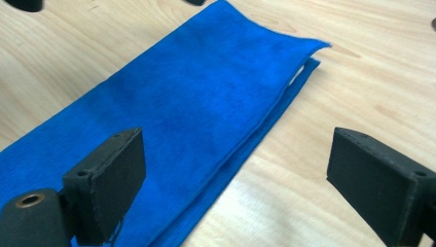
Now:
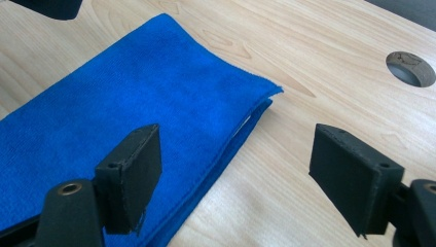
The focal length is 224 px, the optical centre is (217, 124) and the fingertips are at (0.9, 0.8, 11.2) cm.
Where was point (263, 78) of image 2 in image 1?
[311, 39]
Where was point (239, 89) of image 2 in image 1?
[289, 50]
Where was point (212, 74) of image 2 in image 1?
[264, 42]
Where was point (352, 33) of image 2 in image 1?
[392, 5]
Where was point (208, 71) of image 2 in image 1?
[260, 40]
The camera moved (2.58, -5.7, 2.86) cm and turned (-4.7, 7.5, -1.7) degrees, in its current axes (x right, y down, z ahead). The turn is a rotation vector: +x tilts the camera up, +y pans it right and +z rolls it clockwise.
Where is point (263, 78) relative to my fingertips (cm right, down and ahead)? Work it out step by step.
Same point in image 1: (311, 39)
Lens distortion: small
Corrected for the turn = (311, 39) rotated by (4.7, -7.5, 1.7) degrees = (283, 24)
Disparity in y = 24 - 78 = -54 px
Pixels from centre = 24 - 124 = -100 px
Depth = (focal length * move down - pixels from centre * move ahead) / disparity = (224 * (-5.7) - (-100) * 2.86) / (-54) = (-1276.8 - (-286)) / (-54) = -990.8 / (-54) = 18.3 cm
Right of the camera = (x - centre x) * depth / focal length = (263 - 217) * 18.3 / 224 = 3.8 cm
Down from the camera = (y - centre y) * depth / focal length = (78 - 124) * 18.3 / 224 = -3.8 cm
From the fingertips = (right, down, depth) - fingertips = (3.8, -3.8, 18.3) - (0.9, 0.8, 11.2) = (2.9, -4.6, 7.1) cm
Would closing now pinch that exact spot? no
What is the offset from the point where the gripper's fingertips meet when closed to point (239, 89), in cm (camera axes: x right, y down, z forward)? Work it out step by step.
Same point in image 1: (289, 50)
Lens distortion: small
Corrected for the turn = (289, 50) rotated by (4.7, -7.5, 1.7) degrees = (262, 34)
Disparity in y = 34 - 89 = -55 px
Pixels from centre = 34 - 124 = -90 px
Depth = (focal length * move down - pixels from centre * move ahead) / disparity = (224 * (-5.7) - (-90) * 2.86) / (-55) = (-1276.8 - (-257.4)) / (-55) = -1019.4 / (-55) = 18.5 cm
Right of the camera = (x - centre x) * depth / focal length = (239 - 217) * 18.5 / 224 = 1.8 cm
Down from the camera = (y - centre y) * depth / focal length = (89 - 124) * 18.5 / 224 = -2.9 cm
From the fingertips = (right, down, depth) - fingertips = (1.8, -2.9, 18.5) - (0.9, 0.8, 11.2) = (0.9, -3.7, 7.3) cm
Would closing now pinch that exact spot? no
